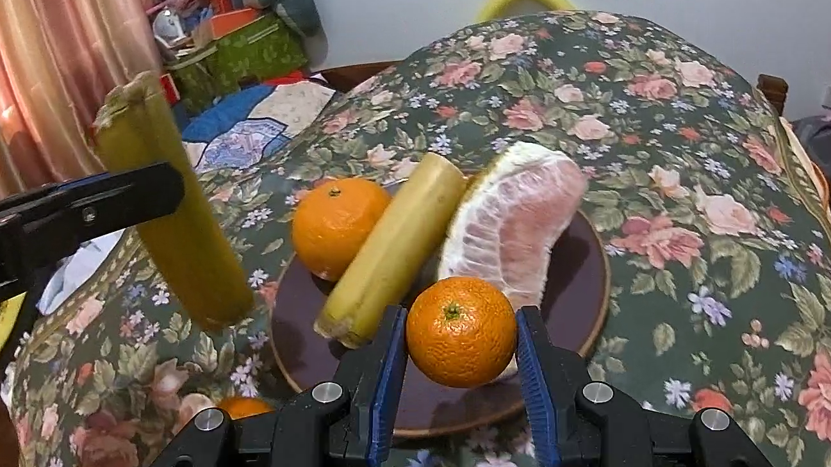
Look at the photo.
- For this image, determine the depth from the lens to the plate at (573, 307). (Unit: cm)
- 18.9 cm.
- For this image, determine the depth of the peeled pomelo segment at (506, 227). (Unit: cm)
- 17.9 cm.
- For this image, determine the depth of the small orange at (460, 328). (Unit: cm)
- 10.3 cm.
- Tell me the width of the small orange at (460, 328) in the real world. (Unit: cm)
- 3.1 cm.
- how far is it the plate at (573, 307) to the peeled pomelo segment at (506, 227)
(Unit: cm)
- 5.5 cm.
